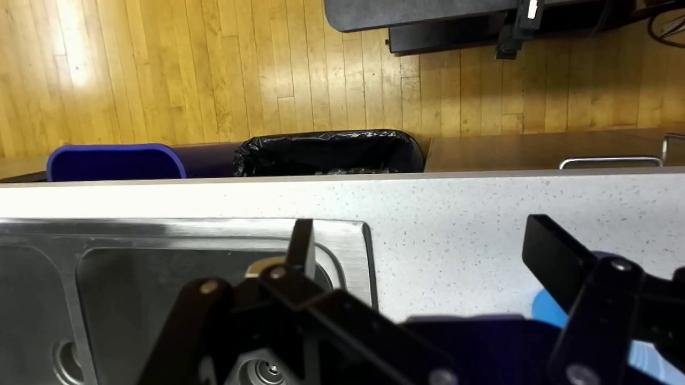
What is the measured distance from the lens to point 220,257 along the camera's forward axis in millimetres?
504

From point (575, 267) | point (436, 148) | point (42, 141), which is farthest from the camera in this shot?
point (42, 141)

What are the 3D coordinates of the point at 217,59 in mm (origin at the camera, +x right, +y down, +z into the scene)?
(-434, -455, 1337)

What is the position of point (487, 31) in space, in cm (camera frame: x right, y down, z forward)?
(40.0, -45.3, 110.2)

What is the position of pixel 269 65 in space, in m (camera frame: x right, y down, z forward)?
(-0.251, -0.424, 1.302)

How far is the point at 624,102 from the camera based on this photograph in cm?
111.3

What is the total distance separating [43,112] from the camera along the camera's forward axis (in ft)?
5.118

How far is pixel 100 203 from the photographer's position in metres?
0.512

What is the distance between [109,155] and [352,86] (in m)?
0.715

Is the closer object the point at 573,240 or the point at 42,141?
the point at 573,240

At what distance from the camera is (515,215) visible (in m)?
0.374

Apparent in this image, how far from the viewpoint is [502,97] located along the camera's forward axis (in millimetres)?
1179

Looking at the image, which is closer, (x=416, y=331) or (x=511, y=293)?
(x=416, y=331)

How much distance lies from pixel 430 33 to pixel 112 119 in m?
1.194

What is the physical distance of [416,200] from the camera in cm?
39.4

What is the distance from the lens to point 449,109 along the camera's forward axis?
1220 mm

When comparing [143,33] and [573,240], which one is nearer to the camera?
[573,240]

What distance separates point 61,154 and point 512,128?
124.0 centimetres

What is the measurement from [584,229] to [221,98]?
124.8cm

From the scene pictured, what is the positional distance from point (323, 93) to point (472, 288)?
100.5 centimetres

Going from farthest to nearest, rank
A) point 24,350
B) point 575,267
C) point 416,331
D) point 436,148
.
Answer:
point 436,148 → point 24,350 → point 575,267 → point 416,331

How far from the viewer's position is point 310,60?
1.269 m
